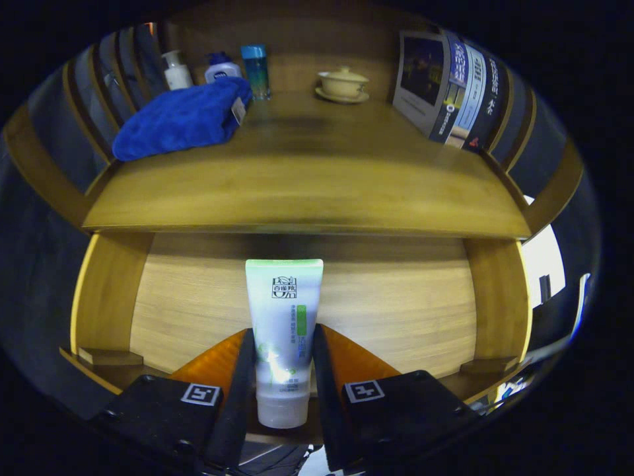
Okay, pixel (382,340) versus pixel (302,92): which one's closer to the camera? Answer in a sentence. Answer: It looks like pixel (382,340) is nearer.
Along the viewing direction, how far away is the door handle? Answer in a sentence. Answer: I can't tell, because I don't see any door handle.
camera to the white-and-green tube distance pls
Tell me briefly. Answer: 11.1 cm, roughly.
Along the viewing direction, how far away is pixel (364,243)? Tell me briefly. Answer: Somewhere near 28.8 cm.
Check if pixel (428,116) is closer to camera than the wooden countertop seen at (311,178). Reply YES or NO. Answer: NO
